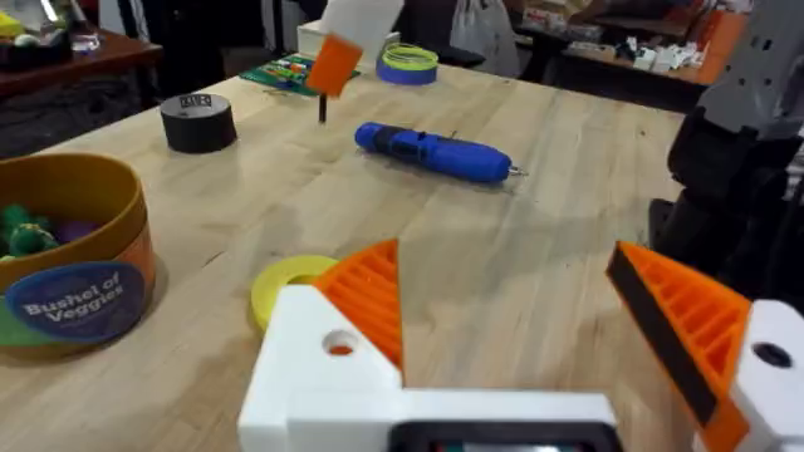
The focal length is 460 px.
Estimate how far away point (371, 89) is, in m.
0.822
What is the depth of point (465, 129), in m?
0.709
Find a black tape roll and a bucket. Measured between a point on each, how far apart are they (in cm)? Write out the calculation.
Black tape roll: pixel (196, 121), depth ≈ 56.0 cm
Bucket: pixel (76, 269), depth ≈ 28.1 cm
Offset in the image plane ≈ 16.5 cm
Depth offset = 56.0 - 28.1 = 27.9 cm
Straight-line distance = √(offset in the image plane² + depth offset²) = √(16.5² + 27.9²) = 32.4 cm
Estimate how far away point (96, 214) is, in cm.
38.2
